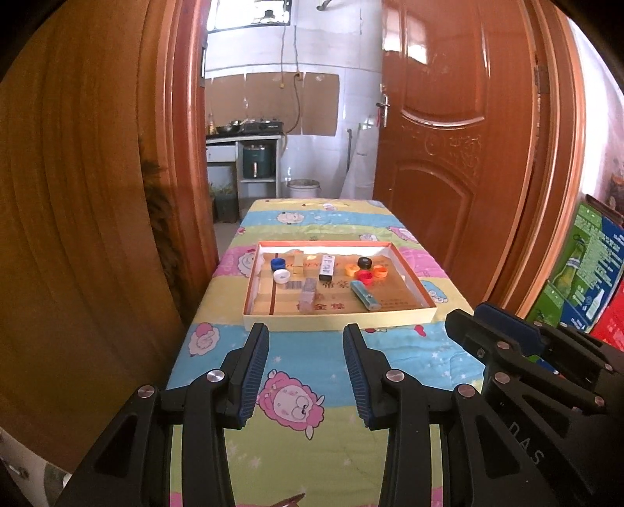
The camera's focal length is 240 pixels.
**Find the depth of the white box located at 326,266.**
It's about 0.463m away.

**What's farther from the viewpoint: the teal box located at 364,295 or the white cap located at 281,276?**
My answer is the white cap.

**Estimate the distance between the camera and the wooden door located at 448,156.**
The wooden door located at 448,156 sits about 0.706m away.

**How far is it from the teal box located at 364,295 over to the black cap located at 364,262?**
My estimate is 0.118m.

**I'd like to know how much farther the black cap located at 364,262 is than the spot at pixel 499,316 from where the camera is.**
Just about 0.371m.

